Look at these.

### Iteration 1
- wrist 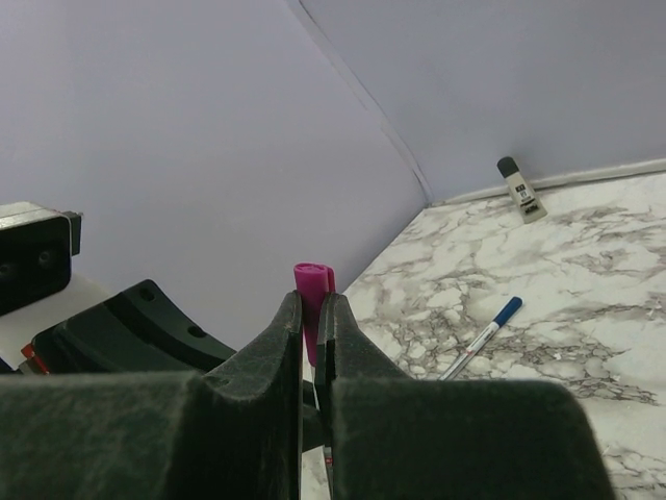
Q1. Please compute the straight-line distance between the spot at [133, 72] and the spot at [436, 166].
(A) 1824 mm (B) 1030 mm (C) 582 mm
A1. (C)

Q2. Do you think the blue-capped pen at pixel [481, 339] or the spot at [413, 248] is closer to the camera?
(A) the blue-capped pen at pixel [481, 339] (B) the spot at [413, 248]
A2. (A)

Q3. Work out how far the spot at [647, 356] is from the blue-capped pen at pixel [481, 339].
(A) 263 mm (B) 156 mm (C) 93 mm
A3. (B)


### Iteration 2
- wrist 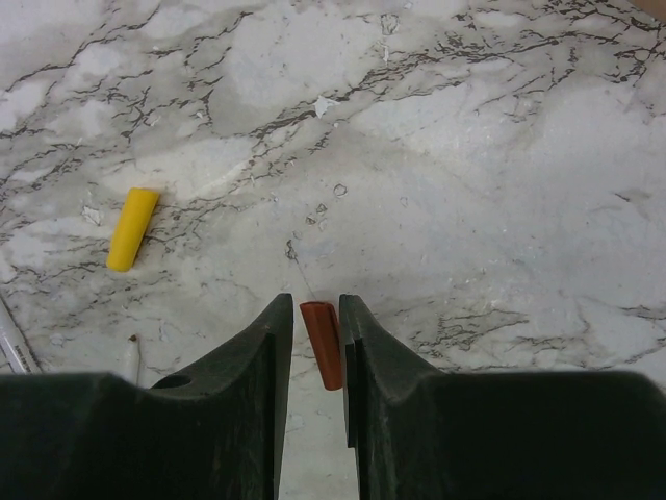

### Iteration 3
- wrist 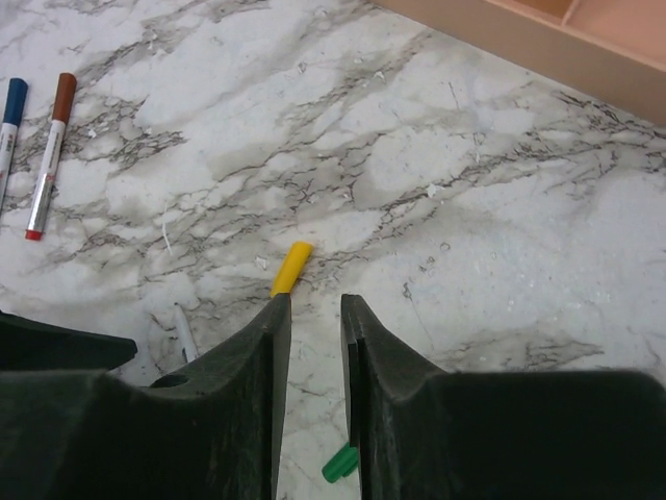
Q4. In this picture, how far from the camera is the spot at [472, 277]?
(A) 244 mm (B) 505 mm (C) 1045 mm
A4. (A)

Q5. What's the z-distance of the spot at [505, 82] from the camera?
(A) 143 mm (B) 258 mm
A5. (B)

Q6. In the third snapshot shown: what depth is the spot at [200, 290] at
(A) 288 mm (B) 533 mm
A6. (A)

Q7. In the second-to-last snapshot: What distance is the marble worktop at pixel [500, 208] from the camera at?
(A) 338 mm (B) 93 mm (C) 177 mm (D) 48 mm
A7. (C)

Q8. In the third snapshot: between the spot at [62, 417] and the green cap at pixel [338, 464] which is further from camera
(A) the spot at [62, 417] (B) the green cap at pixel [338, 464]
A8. (B)

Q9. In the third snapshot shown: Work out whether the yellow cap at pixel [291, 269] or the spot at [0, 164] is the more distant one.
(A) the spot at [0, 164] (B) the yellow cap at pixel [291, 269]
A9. (A)

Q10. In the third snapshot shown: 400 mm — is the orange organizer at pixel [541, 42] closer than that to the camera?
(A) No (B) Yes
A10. (B)

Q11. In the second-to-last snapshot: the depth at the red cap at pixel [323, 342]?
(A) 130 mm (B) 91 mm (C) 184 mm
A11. (C)

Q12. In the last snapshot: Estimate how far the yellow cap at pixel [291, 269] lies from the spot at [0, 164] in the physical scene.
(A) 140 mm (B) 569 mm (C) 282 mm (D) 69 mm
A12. (C)

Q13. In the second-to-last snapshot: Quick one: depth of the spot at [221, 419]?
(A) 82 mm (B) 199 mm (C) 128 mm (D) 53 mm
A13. (D)

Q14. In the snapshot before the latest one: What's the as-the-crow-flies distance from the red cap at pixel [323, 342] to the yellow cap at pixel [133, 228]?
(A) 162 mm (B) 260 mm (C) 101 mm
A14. (C)

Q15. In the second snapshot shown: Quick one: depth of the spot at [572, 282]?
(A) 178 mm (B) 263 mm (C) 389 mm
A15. (A)

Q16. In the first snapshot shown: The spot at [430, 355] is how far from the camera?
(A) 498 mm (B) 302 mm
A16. (A)

